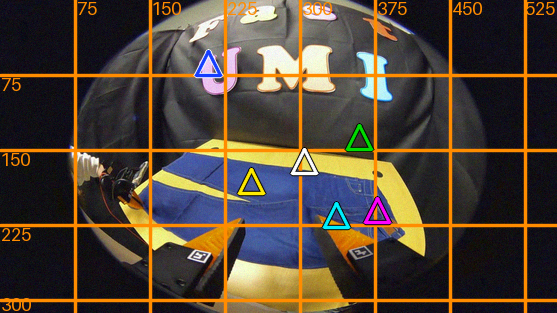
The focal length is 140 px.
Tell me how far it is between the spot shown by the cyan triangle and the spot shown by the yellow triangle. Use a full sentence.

The spot shown by the yellow triangle lies at a distance from the spot shown by the cyan triangle of about 30.4 cm.

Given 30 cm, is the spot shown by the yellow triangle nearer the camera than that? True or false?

false

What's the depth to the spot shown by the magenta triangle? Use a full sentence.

The photo places the spot shown by the magenta triangle at a depth of 34.1 cm.

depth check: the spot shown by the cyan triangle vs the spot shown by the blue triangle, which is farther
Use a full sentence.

Of the spot shown by the cyan triangle and the spot shown by the blue triangle, the more remote from the camera is the spot shown by the blue triangle.

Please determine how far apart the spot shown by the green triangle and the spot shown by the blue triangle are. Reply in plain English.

Straight-line distance, the spot shown by the green triangle to the spot shown by the blue triangle: 92.6 cm.

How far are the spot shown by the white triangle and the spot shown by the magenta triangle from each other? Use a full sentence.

Measured point to point, the spot shown by the white triangle and the spot shown by the magenta triangle are 39.3 cm apart.

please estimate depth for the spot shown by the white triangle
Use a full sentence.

The spot shown by the white triangle is at a depth of 63.2 cm.

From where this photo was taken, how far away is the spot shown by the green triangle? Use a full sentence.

The depth of the spot shown by the green triangle is 61.3 cm.

